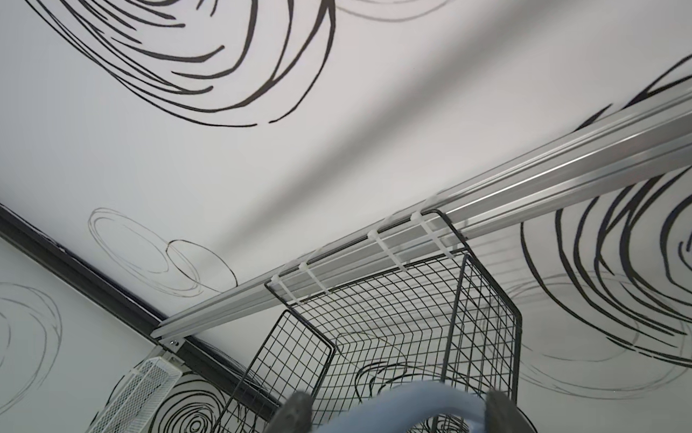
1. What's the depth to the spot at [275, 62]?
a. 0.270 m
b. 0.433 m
a.
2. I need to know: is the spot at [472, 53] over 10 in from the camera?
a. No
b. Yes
a.
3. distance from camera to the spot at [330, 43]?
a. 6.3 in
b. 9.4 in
b.
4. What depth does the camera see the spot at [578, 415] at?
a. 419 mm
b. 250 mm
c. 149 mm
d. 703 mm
a.
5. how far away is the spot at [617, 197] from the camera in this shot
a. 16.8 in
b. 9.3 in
b.
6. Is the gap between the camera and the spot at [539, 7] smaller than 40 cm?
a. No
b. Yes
b.
